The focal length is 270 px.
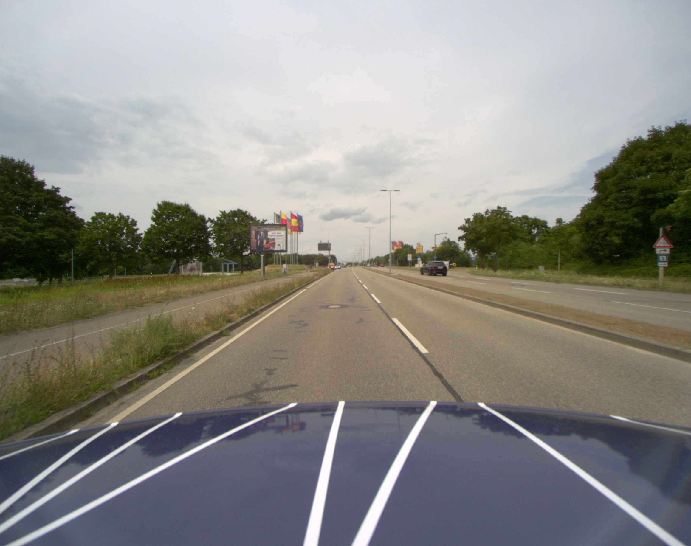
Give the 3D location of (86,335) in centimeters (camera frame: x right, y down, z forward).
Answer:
(-604, 144, 627)

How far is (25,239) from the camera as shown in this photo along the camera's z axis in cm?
2680

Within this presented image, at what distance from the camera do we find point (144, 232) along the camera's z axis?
4606 centimetres

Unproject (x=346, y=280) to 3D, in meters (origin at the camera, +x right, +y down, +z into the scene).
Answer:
(0.02, 0.74, 26.70)

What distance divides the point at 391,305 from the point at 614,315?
675cm

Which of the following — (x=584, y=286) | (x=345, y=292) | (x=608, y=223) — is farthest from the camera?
(x=608, y=223)

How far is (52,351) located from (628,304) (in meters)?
17.4

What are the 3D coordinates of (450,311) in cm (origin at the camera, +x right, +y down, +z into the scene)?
(354, 128, 925)

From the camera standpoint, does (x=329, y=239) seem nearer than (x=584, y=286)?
No

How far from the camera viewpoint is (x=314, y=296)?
46.4 feet

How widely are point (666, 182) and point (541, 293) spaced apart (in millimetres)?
16604

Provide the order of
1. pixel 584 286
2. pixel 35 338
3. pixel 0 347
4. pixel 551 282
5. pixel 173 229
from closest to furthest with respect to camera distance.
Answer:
1. pixel 0 347
2. pixel 35 338
3. pixel 584 286
4. pixel 551 282
5. pixel 173 229

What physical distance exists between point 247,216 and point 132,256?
2131 centimetres

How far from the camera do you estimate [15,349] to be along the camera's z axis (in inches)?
206

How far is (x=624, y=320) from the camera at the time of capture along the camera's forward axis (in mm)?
7504

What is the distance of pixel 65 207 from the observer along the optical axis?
1262 inches

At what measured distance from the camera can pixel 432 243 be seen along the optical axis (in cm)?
5996

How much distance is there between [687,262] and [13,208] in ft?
198

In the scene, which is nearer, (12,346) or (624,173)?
(12,346)

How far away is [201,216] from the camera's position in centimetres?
4820

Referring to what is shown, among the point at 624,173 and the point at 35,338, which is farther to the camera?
the point at 624,173

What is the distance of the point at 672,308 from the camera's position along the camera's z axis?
9.76 metres

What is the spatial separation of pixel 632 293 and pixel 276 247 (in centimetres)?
2591
